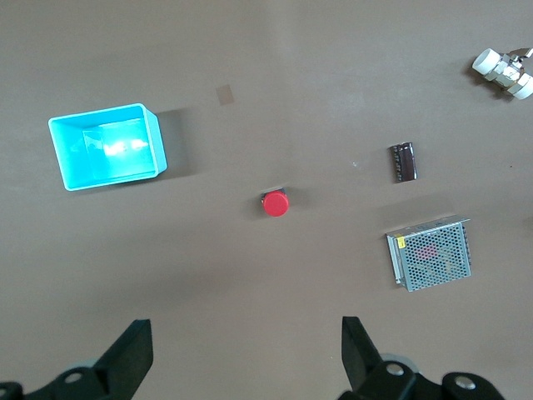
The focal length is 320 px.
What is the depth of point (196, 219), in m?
0.564
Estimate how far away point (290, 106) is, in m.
0.535
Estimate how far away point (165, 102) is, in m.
0.533
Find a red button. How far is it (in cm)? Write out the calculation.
Position in the image: (275, 200)
Opposite edges: (262, 203), (288, 203)
Apparent size = 288 - 262 = 26 px
Physical size: about 3.9 cm
Depth = focal length * physical size / apparent size = 320 * 3.9 / 26 = 48.0 cm
